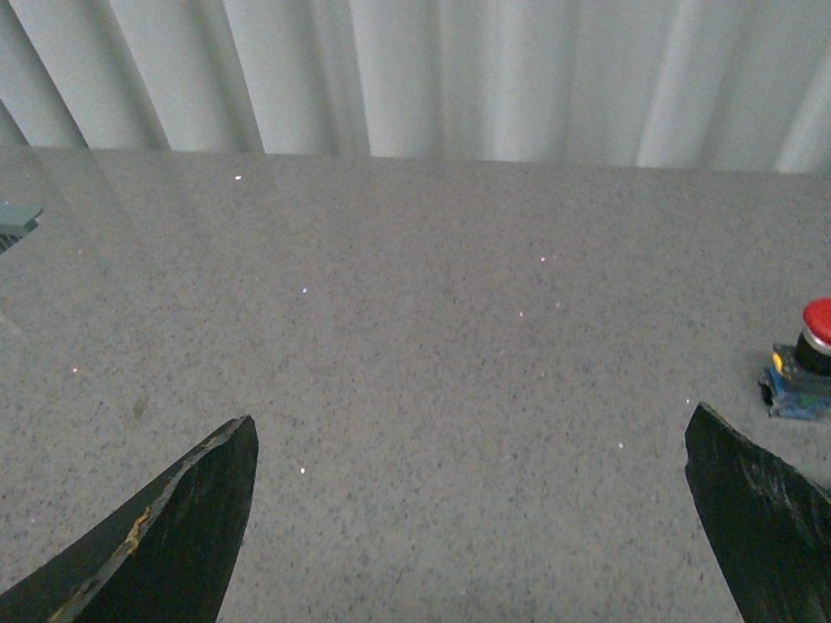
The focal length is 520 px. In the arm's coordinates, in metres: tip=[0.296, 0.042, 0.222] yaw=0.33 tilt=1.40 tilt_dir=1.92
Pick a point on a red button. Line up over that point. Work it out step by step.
Red button: at (818, 312)
Going straight down, the gripper lands: below the picture
Gap right in the picture: about 0.209 m
Gap up in the picture: about 0.161 m
Picture right, in the arm's axes = (cos(yaw), sin(yaw)) = (cos(0.33), sin(0.33)) = (0.946, 0.324)
Picture up, in the arm's axes = (-sin(yaw), cos(yaw)) = (-0.324, 0.946)
Move = gap right * picture right + gap up * picture up = 0.209 * (0.946, 0.324) + 0.161 * (-0.324, 0.946) = (0.146, 0.220) m
Target = tip + move = (0.296, 0.042) + (0.146, 0.220) = (0.442, 0.262) m
Distance to move = sqrt(0.146^2 + 0.220^2) = 0.264 m
Lined up to begin with (within 0.02 m)? 0.264 >= 0.02, so no
